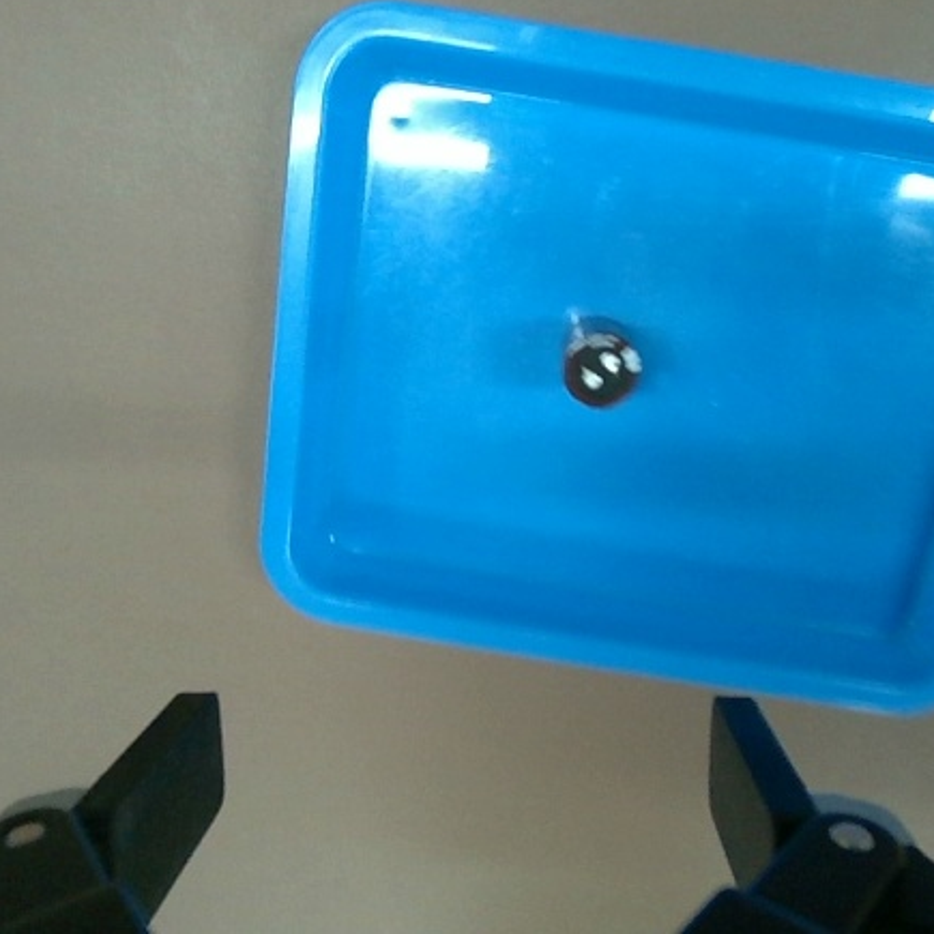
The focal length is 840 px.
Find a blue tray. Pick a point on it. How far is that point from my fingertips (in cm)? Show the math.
Where the fingertips would meet: at (465, 742), depth ≈ 16.4 cm
Blue tray: at (857, 278), depth ≈ 36.0 cm
Ahead = object depth - fingertip depth = 36.0 - 16.4 = 19.6 cm
Right of the fingertips ≈ 15.8 cm
Down from the fingertips ≈ -12.7 cm
Total distance = sqrt(ahead^2 + right^2 + down^2) = sqrt(19.6^2 + 15.8^2 + (-12.7)^2) = 28.2 cm
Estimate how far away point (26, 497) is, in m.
0.402
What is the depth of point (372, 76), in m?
0.334
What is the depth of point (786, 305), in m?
0.365
